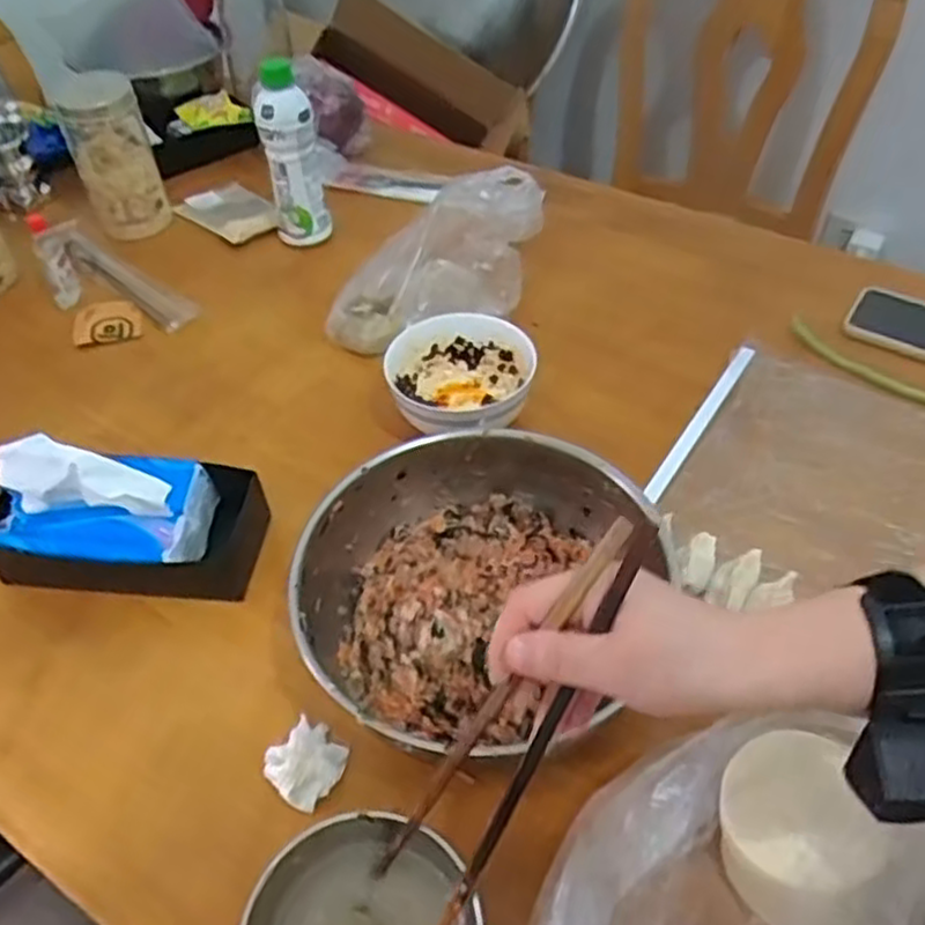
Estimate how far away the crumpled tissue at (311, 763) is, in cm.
50.0
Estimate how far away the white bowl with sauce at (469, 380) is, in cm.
70.1
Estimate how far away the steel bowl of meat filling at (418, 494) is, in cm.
54.4
